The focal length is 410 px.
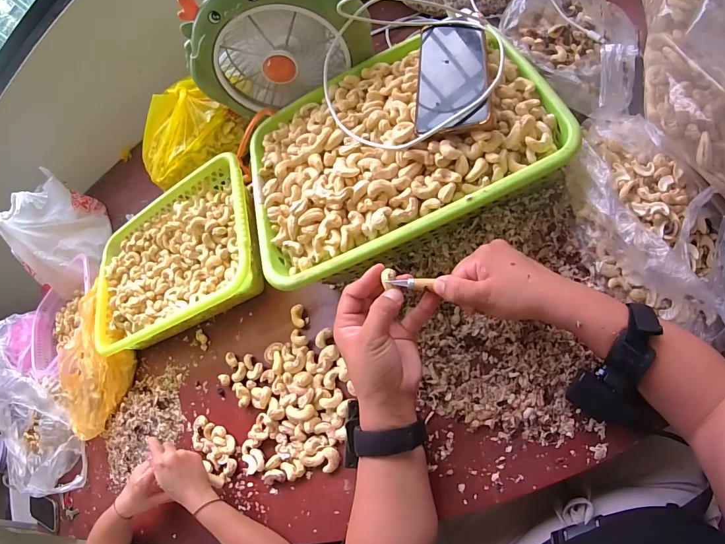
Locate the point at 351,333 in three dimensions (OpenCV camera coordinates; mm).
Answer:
(-9, 53, 343)

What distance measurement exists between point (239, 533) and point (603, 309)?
419 millimetres

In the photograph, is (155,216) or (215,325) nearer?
(215,325)

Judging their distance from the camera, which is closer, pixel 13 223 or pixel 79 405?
pixel 79 405

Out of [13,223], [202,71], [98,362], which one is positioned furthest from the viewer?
[13,223]

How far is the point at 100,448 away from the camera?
1.878ft

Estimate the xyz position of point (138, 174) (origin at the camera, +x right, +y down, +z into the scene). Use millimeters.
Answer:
(-557, -246, 884)

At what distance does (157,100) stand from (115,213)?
368 millimetres

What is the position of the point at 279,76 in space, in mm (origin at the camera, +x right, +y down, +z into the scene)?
(-105, -259, 485)

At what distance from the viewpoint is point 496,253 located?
1.039ft

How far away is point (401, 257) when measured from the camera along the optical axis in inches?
17.63

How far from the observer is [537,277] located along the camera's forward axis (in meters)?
0.299

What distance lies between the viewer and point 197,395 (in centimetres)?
51.6

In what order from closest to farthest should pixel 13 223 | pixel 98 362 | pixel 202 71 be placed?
pixel 202 71
pixel 98 362
pixel 13 223

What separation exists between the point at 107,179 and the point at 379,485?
1.008 meters

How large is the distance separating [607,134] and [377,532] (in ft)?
1.394

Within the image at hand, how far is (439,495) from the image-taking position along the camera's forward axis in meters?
0.346

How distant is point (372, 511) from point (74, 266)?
0.763 m

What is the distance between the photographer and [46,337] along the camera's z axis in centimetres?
70.0

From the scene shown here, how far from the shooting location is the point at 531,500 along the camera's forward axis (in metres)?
0.388

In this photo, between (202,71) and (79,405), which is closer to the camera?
(202,71)

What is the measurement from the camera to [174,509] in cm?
47.7

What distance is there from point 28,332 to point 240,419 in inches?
25.95
